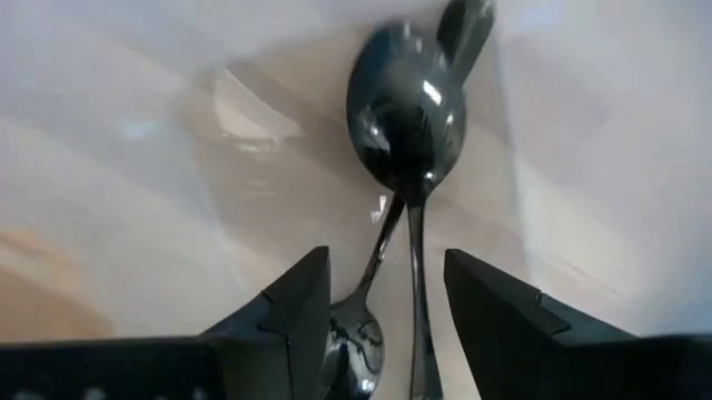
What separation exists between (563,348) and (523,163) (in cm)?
10.4

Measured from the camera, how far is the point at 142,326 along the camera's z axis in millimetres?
152

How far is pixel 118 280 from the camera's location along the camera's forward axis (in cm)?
14.6

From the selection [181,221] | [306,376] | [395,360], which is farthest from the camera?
[395,360]

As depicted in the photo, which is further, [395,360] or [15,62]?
[395,360]

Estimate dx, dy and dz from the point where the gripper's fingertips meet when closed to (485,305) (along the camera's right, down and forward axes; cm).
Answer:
(1.7, 0.5, -3.0)

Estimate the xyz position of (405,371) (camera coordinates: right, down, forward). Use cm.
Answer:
(2.0, 8.1, 17.0)

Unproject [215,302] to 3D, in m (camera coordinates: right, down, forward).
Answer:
(-0.063, 0.044, 0.152)

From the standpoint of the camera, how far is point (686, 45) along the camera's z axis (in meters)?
0.139

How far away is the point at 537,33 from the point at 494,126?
0.036 metres

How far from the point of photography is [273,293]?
73 mm

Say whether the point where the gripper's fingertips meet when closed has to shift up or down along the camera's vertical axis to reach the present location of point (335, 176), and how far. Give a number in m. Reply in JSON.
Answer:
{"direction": "up", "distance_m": 0.028}

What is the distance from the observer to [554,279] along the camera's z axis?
0.164m

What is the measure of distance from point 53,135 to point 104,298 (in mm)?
67

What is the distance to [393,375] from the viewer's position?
169 millimetres

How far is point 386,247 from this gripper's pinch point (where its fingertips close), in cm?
4.1

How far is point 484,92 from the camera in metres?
0.137

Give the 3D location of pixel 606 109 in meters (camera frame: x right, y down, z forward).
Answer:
(0.098, -0.036, 0.143)

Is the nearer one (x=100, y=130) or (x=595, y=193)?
(x=100, y=130)

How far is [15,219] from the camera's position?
13.5 centimetres

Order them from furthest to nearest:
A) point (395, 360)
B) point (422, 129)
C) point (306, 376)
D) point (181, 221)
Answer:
point (395, 360), point (181, 221), point (422, 129), point (306, 376)

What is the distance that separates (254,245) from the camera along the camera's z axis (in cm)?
14.6

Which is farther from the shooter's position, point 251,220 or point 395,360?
point 395,360

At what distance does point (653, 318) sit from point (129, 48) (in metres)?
0.255

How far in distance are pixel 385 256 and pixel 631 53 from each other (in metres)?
0.124

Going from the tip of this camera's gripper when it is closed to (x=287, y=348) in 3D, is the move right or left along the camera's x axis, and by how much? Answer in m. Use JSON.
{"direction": "left", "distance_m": 0.023}
